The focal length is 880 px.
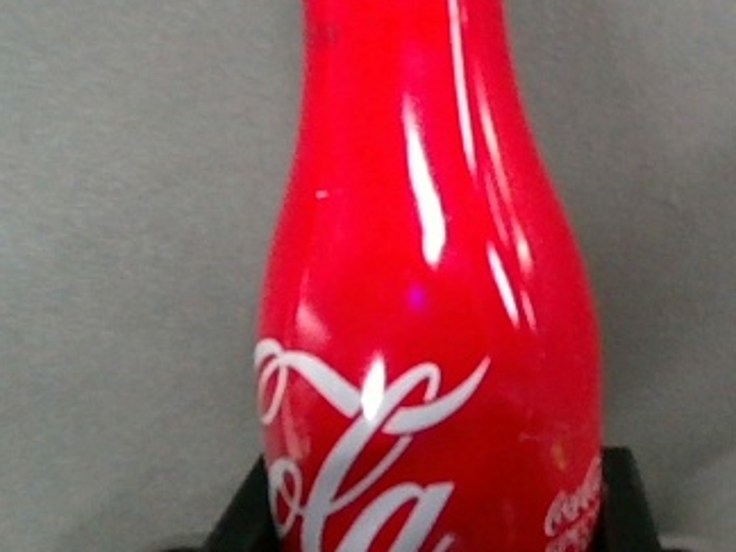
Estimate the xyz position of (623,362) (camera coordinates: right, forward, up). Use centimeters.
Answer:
(4.7, 15.8, -1.6)

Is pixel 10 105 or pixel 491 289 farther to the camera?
pixel 10 105

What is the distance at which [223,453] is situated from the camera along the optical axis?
0.171 m

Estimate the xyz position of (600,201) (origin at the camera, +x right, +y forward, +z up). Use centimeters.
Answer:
(4.1, 15.0, 1.3)

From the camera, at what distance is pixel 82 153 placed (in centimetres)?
15.6

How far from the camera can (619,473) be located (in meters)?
0.134

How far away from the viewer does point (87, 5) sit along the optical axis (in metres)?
0.148

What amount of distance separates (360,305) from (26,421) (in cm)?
9.2

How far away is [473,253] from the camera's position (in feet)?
0.348

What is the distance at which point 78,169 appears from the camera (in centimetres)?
15.7

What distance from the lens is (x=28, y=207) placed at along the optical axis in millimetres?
160

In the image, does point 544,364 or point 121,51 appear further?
point 121,51

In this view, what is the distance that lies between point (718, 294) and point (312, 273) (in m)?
0.082

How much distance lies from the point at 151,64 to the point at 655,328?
99mm

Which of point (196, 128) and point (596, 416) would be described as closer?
point (596, 416)

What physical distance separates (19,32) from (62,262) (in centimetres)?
4.0

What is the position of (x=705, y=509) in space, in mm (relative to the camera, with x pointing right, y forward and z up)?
(65, 166, -45)

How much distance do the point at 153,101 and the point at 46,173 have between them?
0.023 m

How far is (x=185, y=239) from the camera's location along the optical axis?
159 mm

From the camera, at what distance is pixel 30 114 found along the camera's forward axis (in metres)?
0.155

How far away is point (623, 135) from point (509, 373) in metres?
0.059
